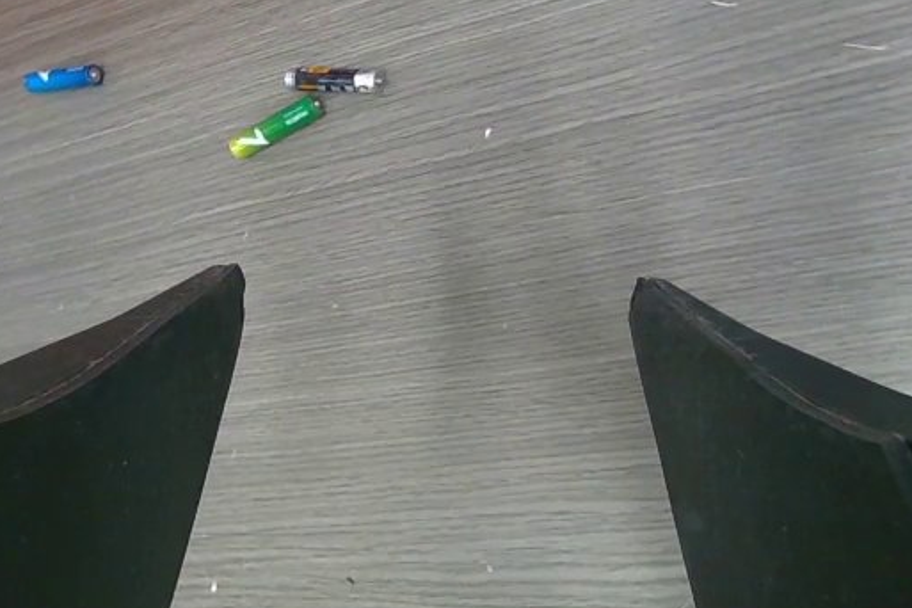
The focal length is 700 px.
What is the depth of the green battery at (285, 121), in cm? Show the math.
True size ~ 4.4 cm
Opposite edges: (232, 152), (320, 103)
Apparent size = sqrt((320 - 232)**2 + (152 - 103)**2) = 101 px
Distance from the camera = focal length * true size / apparent size = 700 * 4.4 / 101 = 30.5 cm
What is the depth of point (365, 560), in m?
0.256
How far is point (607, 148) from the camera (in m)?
0.251
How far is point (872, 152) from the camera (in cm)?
22.2
